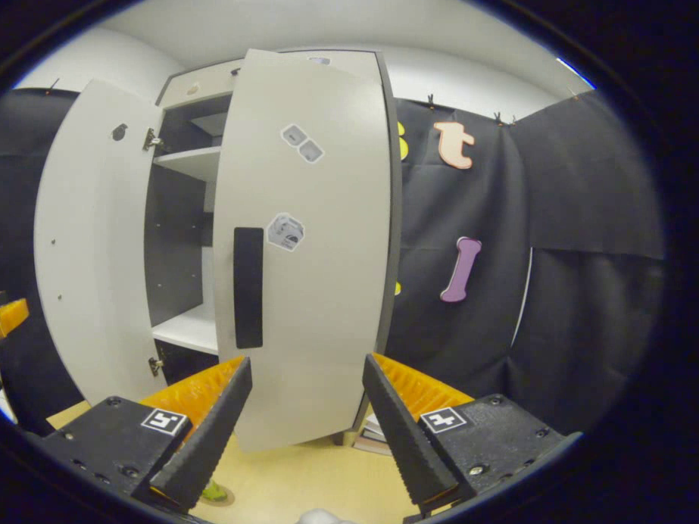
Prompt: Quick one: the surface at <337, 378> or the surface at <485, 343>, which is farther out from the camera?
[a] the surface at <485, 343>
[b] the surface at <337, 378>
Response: [a] the surface at <485, 343>

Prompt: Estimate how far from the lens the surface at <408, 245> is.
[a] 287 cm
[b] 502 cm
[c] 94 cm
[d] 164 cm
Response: [c] 94 cm

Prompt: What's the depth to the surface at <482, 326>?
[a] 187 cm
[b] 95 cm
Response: [b] 95 cm

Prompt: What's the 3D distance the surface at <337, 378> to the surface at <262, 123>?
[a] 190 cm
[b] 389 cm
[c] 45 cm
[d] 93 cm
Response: [c] 45 cm

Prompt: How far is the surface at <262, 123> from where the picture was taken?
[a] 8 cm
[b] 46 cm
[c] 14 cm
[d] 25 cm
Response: [d] 25 cm

